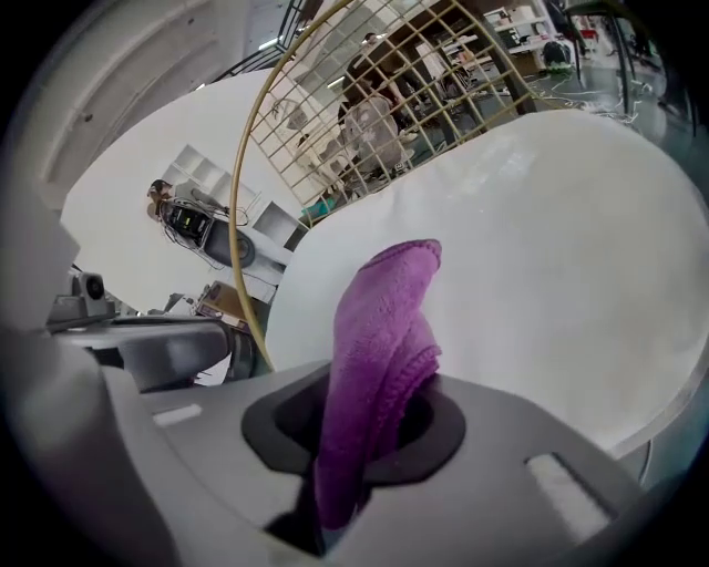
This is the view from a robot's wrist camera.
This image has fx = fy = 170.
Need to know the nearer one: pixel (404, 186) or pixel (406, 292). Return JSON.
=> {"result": "pixel (406, 292)"}
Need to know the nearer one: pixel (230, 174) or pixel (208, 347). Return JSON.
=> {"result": "pixel (208, 347)"}
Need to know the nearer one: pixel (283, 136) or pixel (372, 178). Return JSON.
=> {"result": "pixel (372, 178)"}
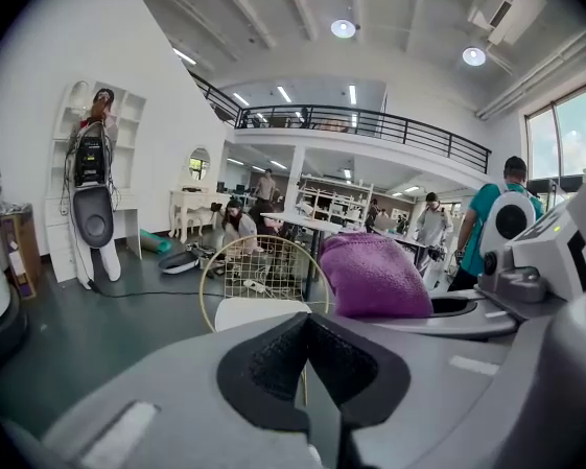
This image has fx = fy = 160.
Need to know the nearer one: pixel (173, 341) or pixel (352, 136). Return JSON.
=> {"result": "pixel (173, 341)"}
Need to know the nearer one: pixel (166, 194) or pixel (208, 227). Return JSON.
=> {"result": "pixel (166, 194)"}
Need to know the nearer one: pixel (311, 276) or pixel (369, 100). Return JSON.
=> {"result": "pixel (311, 276)"}
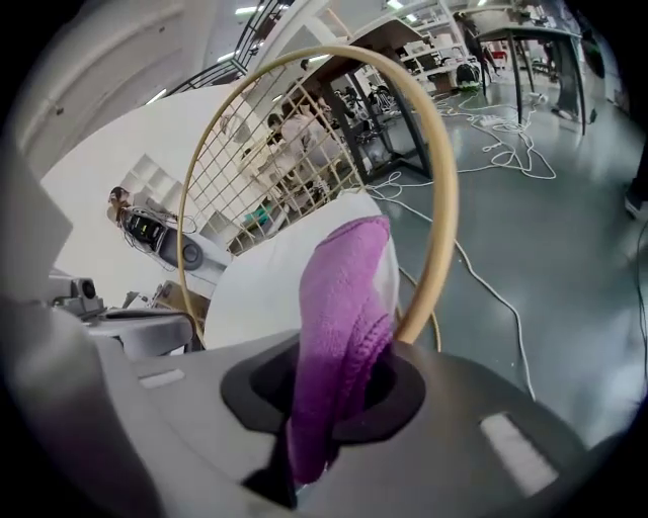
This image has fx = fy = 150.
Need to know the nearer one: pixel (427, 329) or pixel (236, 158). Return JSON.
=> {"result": "pixel (427, 329)"}
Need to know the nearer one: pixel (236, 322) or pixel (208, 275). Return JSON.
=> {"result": "pixel (236, 322)"}
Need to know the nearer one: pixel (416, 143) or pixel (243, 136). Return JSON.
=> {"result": "pixel (416, 143)"}
